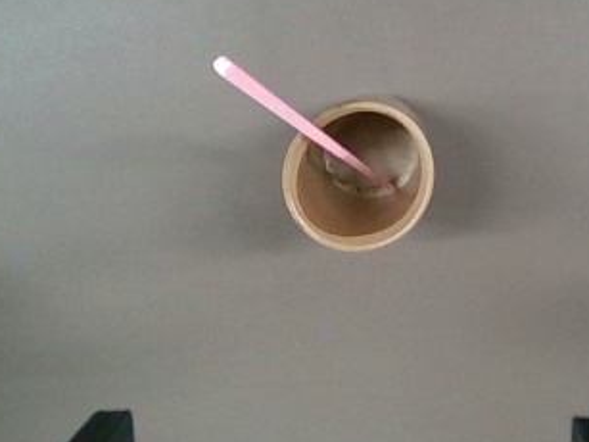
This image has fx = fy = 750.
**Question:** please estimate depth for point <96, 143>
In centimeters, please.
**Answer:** 55.0 centimeters

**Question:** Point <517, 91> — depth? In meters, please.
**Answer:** 0.495 meters

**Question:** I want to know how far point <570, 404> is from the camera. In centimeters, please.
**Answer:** 53.9 centimeters

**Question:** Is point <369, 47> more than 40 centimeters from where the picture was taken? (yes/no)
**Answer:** yes

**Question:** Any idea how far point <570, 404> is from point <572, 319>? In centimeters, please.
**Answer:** 6.6 centimeters

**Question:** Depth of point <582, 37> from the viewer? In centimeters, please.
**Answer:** 48.0 centimeters

